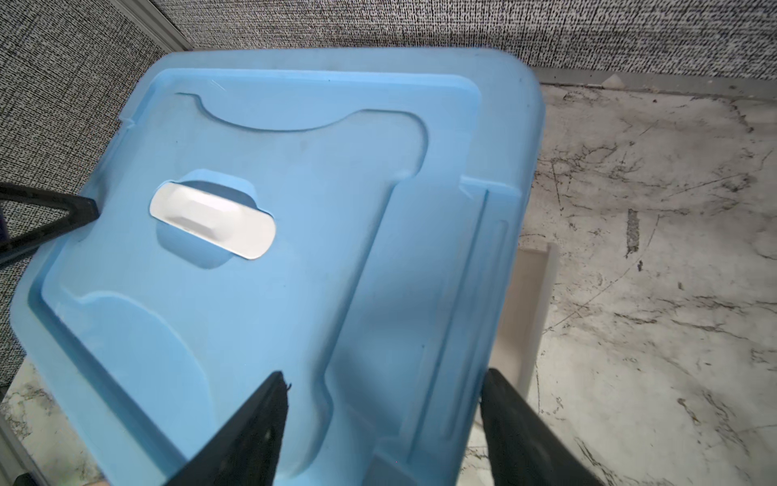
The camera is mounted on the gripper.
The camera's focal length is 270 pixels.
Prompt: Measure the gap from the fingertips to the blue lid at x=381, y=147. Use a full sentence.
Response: The distance from the fingertips to the blue lid at x=381, y=147 is 0.102 m.

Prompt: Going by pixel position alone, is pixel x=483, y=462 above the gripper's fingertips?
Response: No.

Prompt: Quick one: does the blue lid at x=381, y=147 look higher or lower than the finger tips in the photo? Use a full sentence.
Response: In the photo, the blue lid at x=381, y=147 appears higher than the finger tips.

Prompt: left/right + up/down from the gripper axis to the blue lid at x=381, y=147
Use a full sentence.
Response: To center the blue lid at x=381, y=147 on the tool axis, the gripper moves 0.004 m right and 0.061 m up.

